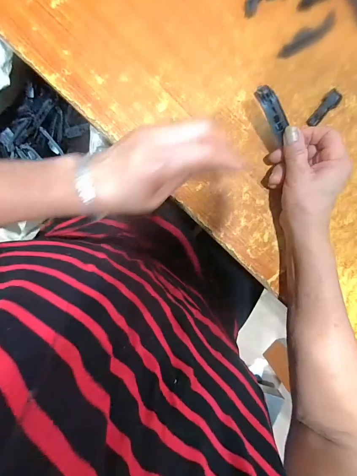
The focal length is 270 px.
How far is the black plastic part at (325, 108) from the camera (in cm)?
33.9
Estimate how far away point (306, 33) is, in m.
0.327
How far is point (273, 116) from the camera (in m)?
0.296
